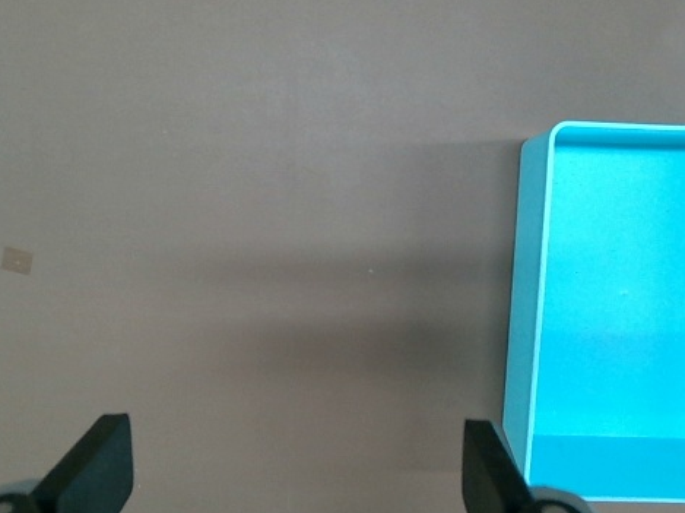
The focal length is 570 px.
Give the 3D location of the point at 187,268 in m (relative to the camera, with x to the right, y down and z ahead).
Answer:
(-0.154, 0.011, 0.562)

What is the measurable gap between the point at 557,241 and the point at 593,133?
0.392 ft

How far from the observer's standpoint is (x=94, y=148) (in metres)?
0.543

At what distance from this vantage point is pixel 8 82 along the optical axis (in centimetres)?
53.3

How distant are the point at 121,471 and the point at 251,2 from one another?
0.478 m

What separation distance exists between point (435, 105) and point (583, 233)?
0.192 metres

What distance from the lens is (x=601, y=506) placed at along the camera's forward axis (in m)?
0.606

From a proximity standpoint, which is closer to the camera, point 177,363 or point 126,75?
point 126,75

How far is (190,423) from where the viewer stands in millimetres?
588

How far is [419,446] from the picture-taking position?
0.592 metres

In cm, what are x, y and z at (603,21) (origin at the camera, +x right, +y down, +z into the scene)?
(24.9, -22.4, 52.4)

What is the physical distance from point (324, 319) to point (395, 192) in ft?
0.474

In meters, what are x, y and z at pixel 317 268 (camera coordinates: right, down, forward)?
(-0.025, 0.011, 0.562)

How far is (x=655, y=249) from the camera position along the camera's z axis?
55.7 cm

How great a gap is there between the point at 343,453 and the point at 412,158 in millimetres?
309

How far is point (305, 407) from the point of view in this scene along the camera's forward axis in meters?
0.585

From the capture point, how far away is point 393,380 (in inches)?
22.86

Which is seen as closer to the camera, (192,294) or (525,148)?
(525,148)

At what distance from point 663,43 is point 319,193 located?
360 mm

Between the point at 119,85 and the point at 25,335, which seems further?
the point at 25,335

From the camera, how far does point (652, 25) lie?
1.720 ft
